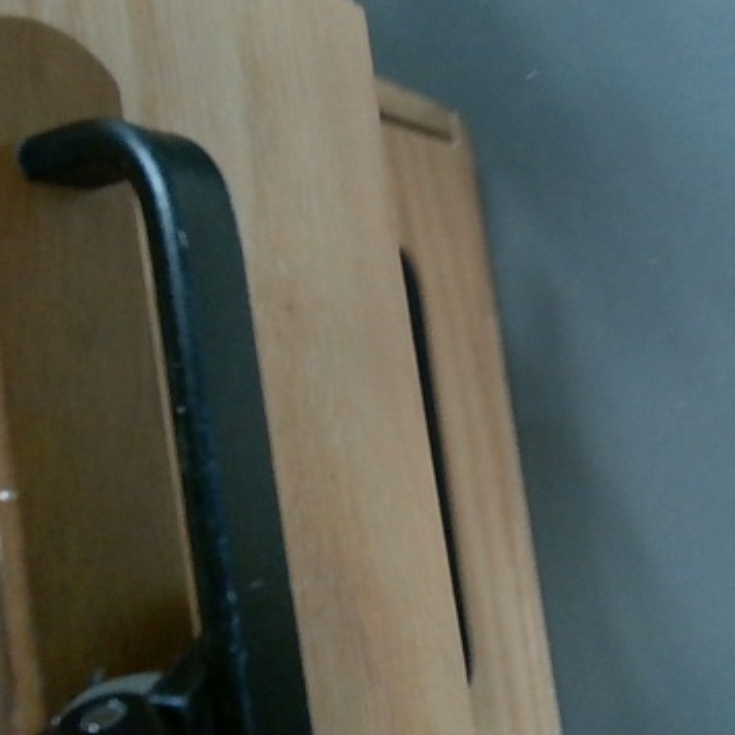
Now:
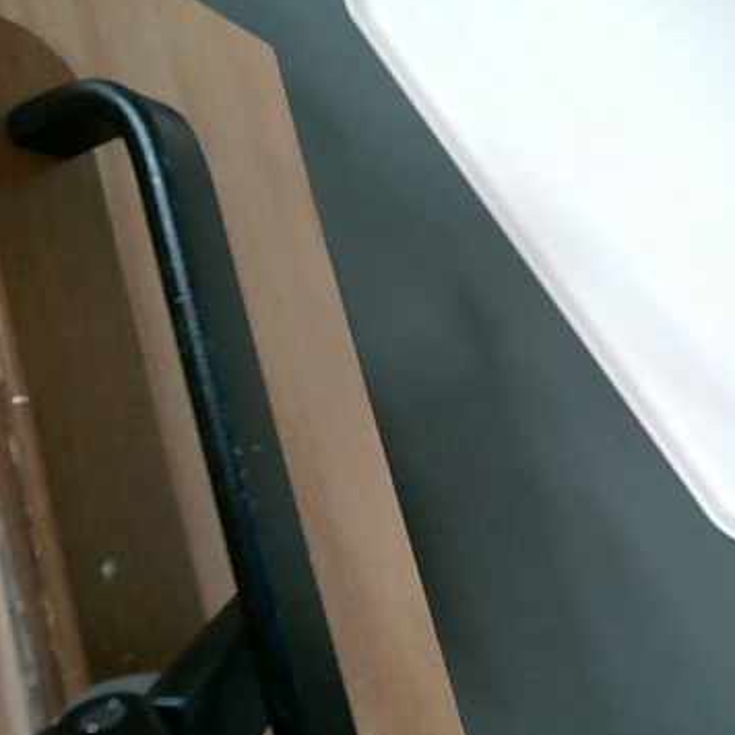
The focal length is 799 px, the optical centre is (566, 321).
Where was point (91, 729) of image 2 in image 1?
on the gripper
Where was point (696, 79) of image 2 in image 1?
out of view
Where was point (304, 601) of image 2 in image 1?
on the gripper
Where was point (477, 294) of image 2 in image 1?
out of view
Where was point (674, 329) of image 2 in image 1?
out of view
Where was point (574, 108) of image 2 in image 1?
out of view
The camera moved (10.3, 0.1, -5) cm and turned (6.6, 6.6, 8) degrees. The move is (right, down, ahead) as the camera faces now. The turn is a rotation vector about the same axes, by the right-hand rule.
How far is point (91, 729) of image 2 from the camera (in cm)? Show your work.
In image 1: it moves with the camera, so can't triangulate
Depth: about 9.4 cm
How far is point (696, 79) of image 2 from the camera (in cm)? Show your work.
In image 1: out of view, so can't triangulate
Depth: about 38.6 cm
